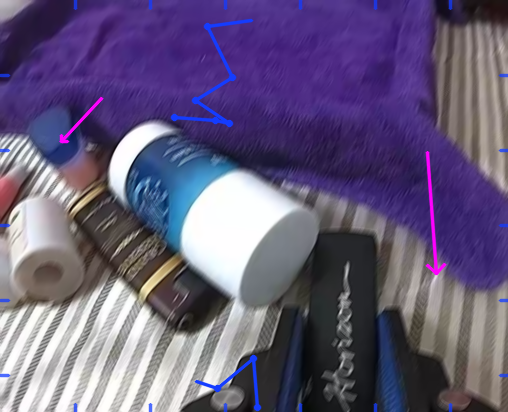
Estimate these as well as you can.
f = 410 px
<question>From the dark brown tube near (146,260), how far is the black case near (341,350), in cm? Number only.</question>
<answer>7.3</answer>
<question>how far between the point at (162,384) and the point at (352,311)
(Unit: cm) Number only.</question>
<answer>6.4</answer>
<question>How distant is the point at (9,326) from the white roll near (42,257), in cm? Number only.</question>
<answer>4.1</answer>
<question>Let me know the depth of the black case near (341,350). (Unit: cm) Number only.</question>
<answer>10.3</answer>
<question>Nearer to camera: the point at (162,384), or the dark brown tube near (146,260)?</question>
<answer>point at (162,384)</answer>
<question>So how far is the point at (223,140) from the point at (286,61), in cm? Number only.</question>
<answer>8.9</answer>
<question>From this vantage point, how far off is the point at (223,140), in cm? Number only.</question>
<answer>15.3</answer>
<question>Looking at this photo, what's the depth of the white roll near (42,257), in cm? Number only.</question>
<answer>13.1</answer>
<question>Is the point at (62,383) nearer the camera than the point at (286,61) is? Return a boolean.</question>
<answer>True</answer>
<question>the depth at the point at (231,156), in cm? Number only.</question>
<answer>16.0</answer>
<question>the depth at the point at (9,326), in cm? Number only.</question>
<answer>14.1</answer>
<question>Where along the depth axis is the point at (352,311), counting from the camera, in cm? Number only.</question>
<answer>11.0</answer>
